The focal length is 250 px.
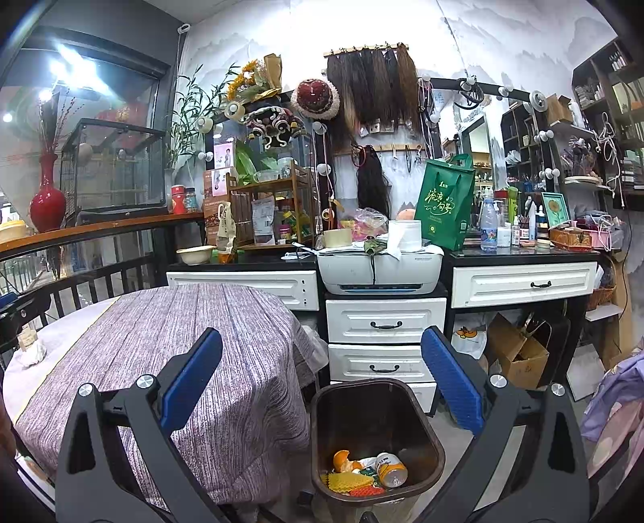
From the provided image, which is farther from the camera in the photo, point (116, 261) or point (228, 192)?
point (116, 261)

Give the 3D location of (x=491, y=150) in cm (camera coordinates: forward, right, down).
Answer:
(98.6, 87.9, -57.7)

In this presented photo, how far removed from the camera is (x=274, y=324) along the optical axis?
18.23 inches

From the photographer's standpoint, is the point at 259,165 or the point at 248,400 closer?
the point at 248,400

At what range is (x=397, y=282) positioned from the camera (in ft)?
2.54

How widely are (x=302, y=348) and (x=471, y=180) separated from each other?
767mm

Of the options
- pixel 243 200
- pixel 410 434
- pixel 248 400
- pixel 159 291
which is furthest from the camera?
pixel 243 200

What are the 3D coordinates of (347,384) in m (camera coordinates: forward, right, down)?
(0.505, 0.053, 0.276)

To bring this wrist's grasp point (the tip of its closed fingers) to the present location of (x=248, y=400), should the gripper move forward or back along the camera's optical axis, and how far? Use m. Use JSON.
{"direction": "forward", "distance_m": 0.134}

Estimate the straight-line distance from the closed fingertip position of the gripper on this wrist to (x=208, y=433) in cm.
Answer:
20.9

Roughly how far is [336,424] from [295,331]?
272 mm

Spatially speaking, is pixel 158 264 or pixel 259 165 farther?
pixel 158 264

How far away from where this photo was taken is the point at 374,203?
1113 millimetres

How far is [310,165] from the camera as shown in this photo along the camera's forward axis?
115.6 centimetres

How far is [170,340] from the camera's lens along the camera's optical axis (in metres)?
0.40

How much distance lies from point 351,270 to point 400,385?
16.34 inches

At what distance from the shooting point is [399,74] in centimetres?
94.1

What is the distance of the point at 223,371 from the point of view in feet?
1.01

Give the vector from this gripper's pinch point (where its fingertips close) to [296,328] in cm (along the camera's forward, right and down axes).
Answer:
(35.8, -5.6, 10.1)

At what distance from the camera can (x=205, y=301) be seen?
0.62 metres

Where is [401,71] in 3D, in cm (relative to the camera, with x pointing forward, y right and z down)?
(93.2, 39.4, -95.3)

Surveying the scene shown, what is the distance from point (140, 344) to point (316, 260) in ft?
2.12

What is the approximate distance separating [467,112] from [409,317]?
3.541 feet

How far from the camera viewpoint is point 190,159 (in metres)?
1.40

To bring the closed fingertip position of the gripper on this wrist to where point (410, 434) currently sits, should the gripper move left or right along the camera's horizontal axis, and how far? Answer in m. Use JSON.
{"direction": "right", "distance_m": 0.177}

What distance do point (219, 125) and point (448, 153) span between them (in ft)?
4.24

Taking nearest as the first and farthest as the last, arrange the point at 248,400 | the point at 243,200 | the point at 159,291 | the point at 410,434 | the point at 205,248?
the point at 248,400, the point at 410,434, the point at 159,291, the point at 205,248, the point at 243,200
